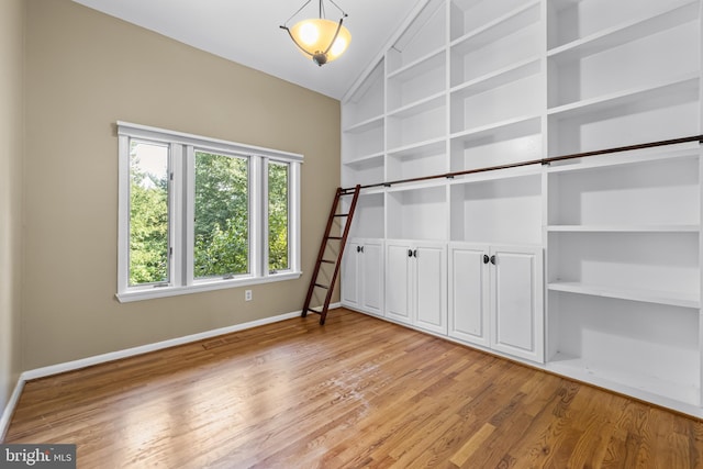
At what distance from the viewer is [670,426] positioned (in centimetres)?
177

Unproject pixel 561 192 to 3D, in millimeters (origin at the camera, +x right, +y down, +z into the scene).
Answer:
(1749, -347, 2648)

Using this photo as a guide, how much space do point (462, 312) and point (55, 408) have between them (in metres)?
3.05

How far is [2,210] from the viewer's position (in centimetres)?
175

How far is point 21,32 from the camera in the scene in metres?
2.19

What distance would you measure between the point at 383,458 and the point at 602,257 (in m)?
2.22

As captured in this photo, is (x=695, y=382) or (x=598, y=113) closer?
(x=695, y=382)

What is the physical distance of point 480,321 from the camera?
2.85 m

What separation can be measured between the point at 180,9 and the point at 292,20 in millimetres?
975

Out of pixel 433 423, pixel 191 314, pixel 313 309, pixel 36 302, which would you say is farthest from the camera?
pixel 313 309

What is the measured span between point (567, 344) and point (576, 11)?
272 cm

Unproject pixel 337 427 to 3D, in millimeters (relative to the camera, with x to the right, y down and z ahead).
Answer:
(-76, 1072, 1767)

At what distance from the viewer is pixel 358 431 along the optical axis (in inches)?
68.5

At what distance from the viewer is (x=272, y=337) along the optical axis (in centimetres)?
319

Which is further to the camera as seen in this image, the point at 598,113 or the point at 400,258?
the point at 400,258

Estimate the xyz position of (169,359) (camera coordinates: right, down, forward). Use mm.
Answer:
(-1522, 1048, 2666)

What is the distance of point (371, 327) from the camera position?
11.4 ft

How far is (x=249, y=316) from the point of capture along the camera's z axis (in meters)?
3.49

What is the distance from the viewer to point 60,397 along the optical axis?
6.83 feet

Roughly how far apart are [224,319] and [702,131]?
395 cm

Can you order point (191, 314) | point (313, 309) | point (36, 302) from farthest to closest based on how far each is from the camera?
1. point (313, 309)
2. point (191, 314)
3. point (36, 302)

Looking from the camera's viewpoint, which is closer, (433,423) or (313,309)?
(433,423)

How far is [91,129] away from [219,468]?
2.64m
